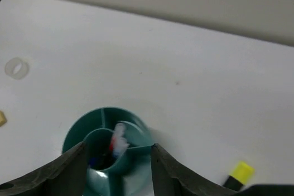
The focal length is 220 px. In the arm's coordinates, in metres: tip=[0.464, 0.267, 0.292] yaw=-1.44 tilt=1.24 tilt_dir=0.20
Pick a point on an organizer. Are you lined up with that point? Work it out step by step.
Organizer: at (128, 183)
Where the gripper would land if it went straight down: (153, 181)
Error right in the image ≈ -0.045 m
Error up in the image ≈ -0.003 m
Image right, in the arm's axes = (cos(yaw), sin(yaw)) = (cos(-1.44), sin(-1.44)) = (0.130, -0.991)
Image up, in the arm's axes = (-sin(yaw), cos(yaw)) = (0.991, 0.130)
Move = error right · image right + error up · image up = -0.045 · (0.130, -0.991) + (-0.003) · (0.991, 0.130) = (-0.009, 0.044) m
New position = tip + move = (0.464, 0.267) + (-0.009, 0.044) = (0.455, 0.311) m
Distance to move = √((-0.009)² + 0.044²) = 0.045 m
Lined up (within 0.02 m)? 0.045 ≥ 0.02, so no
